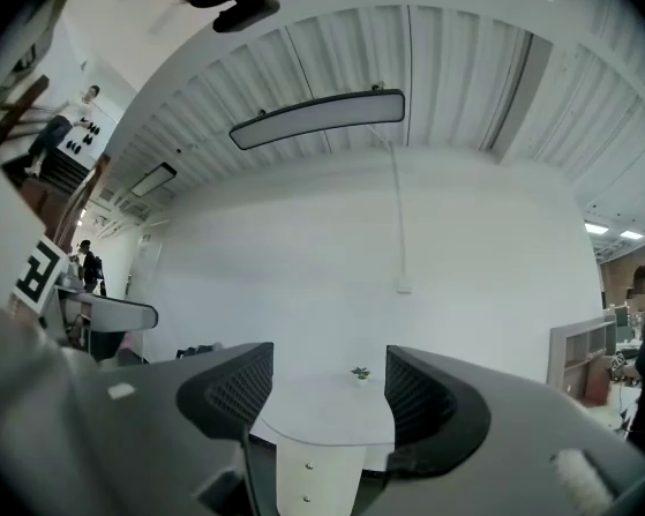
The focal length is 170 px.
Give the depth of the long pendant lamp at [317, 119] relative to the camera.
The long pendant lamp at [317, 119] sits about 0.87 metres away.
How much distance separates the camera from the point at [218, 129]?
It's 1.26 metres away.
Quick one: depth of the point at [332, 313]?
I'd estimate 1.05 metres.
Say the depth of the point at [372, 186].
It's roughly 1.25 metres from the lens.
